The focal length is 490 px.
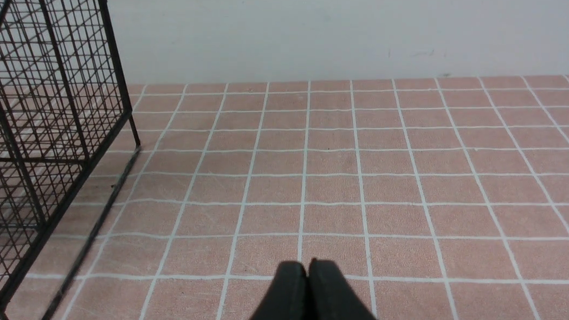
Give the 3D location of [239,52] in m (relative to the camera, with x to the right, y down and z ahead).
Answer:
(-0.054, -0.129, 0.595)

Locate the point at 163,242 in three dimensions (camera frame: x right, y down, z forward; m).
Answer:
(-0.095, 0.065, 0.388)

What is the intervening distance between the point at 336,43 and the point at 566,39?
268 mm

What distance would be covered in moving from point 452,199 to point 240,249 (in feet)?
0.607

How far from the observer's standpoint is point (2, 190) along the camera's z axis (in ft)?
1.472

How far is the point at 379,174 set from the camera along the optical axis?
45.3 cm

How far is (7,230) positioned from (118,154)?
0.440 ft

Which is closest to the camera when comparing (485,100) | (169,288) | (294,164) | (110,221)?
(169,288)

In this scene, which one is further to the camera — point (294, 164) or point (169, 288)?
point (294, 164)

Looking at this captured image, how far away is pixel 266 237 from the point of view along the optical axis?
1.274ft

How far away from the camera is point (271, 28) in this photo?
57.6 centimetres

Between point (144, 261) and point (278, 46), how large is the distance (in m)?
0.319

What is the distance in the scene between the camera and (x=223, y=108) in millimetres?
570

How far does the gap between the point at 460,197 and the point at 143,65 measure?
0.403 m

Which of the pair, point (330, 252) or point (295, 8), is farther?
point (295, 8)

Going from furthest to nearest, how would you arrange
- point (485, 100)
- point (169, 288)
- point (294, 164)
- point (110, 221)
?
1. point (485, 100)
2. point (294, 164)
3. point (110, 221)
4. point (169, 288)

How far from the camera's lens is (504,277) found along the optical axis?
0.344 metres

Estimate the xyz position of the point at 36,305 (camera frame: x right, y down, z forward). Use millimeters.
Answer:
(-171, 101, 342)

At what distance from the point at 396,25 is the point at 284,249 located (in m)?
0.324

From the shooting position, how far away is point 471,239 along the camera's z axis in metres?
0.377

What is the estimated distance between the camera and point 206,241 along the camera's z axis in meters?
0.388

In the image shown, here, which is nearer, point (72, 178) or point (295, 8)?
point (72, 178)

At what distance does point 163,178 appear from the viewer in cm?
46.0
